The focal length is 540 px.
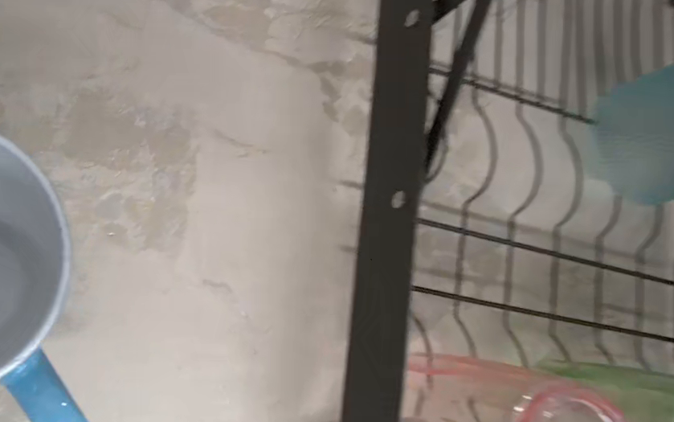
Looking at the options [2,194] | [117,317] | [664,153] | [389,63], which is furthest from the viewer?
[664,153]

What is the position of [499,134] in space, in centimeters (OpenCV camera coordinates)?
(10.0, -4.5, 40.3)

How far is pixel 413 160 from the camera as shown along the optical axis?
28.6cm

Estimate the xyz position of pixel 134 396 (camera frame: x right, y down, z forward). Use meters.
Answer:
(-0.105, 0.090, 0.258)

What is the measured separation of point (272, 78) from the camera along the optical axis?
0.338m

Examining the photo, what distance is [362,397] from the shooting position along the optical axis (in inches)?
10.55

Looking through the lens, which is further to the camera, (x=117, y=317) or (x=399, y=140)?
(x=399, y=140)

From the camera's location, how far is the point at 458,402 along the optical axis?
9.78 inches

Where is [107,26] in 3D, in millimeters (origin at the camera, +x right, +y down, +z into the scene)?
(-130, -98, 292)

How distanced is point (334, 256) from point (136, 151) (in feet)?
0.428

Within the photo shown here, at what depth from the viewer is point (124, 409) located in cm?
25.4

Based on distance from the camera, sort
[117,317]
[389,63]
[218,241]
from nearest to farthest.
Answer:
[117,317]
[218,241]
[389,63]

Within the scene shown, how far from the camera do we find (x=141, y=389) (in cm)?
26.0

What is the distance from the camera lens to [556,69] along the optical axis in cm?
44.2

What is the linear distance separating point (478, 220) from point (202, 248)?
183 millimetres

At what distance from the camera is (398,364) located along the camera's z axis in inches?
9.89

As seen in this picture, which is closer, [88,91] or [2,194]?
[2,194]

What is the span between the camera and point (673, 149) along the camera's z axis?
1.273 ft

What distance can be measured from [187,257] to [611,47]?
35.8cm

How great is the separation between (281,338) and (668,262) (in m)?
0.295

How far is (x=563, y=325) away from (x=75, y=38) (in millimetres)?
346

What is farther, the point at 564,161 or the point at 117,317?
the point at 564,161

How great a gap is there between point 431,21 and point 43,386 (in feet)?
0.805
